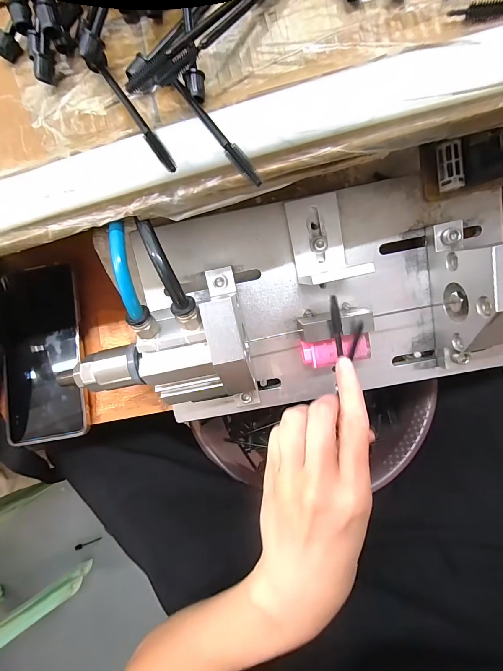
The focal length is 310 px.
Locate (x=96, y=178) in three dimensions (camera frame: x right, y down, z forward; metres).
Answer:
(-0.077, -0.078, 0.157)

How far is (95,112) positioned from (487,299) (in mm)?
246

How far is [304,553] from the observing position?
0.17 metres

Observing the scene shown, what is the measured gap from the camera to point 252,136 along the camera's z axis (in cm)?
15.0

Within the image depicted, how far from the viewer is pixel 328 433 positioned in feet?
0.61

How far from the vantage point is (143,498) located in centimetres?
35.3

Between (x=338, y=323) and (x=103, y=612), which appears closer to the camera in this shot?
(x=338, y=323)

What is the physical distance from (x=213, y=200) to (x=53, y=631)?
146.5cm

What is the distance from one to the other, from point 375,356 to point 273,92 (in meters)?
0.19

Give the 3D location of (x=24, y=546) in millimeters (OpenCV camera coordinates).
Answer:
(-821, 761, 1135)

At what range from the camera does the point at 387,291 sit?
9.60 inches

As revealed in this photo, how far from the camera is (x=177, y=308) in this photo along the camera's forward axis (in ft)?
0.59

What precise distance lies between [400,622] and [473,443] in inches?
9.55

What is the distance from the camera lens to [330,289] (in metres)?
0.25

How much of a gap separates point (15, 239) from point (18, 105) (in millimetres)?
79

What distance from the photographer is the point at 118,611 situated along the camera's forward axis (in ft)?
3.75

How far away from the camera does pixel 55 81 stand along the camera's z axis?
0.585ft

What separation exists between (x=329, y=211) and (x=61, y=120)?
0.570ft

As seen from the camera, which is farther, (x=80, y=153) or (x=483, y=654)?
(x=483, y=654)

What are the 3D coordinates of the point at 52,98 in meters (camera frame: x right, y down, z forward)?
(-0.113, -0.134, 0.178)

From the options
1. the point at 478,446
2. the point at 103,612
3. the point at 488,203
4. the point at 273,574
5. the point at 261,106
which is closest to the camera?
the point at 261,106

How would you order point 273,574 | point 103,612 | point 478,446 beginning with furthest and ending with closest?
point 103,612, point 478,446, point 273,574
